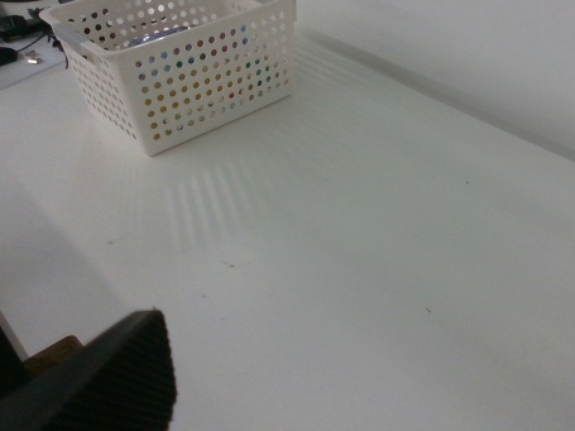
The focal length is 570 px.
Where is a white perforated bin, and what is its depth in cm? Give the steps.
Location: (169, 87)
Opposite edges: (81, 86), (293, 29)
Apparent span = √((293 − 81)² + (86 − 29)²) = 220 px
Physical span ≈ 27.7 cm
Distance from the camera = focal length × physical span / apparent span = 570 × 27.7 / 220 = 71.8 cm
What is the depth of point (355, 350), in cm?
47.8
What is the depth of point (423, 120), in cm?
75.9
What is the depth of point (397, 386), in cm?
45.2
